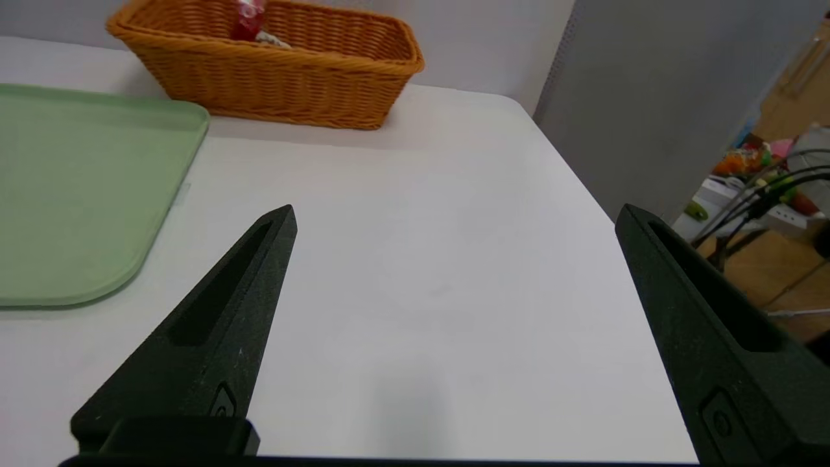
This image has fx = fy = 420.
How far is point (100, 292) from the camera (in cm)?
24.7
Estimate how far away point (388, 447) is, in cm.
21.2
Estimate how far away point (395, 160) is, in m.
0.43
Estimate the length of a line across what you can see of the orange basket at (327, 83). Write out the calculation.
Physical span ≈ 25.5 cm
Edges: (125, 44), (412, 75)
Span in the image = √((412 − 125)² + (75 − 44)²) = 289 px
